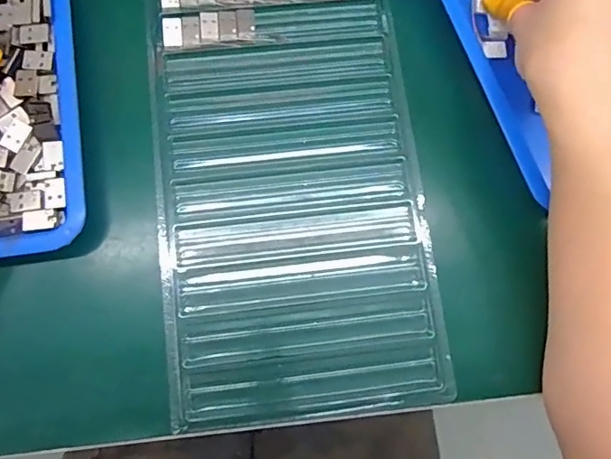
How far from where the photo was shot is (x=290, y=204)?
0.327m

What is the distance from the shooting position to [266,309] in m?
0.318

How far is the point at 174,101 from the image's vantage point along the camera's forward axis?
32.2cm

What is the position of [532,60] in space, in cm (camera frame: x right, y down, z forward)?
(12.1, -9.0, 27.0)

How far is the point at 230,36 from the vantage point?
32.7 centimetres

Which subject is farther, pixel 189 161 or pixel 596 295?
pixel 189 161

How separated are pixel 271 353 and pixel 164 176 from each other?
0.127 metres

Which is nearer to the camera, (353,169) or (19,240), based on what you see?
(19,240)

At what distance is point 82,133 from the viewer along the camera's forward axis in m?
0.298

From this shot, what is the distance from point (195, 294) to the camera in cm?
31.0

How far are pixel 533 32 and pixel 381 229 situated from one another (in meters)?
0.140

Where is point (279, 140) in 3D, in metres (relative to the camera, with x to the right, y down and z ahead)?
(-0.017, -0.059, 0.333)

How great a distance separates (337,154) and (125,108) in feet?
0.455

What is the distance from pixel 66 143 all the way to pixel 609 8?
0.997 ft

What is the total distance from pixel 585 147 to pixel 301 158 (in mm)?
160

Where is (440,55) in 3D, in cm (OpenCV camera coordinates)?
(10.1, -13.0, 37.7)

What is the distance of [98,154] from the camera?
0.998 feet

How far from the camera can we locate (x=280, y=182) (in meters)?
0.330

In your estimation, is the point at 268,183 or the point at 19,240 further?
the point at 268,183

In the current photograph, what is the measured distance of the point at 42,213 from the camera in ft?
0.973

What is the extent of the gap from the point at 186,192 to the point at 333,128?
4.08 inches
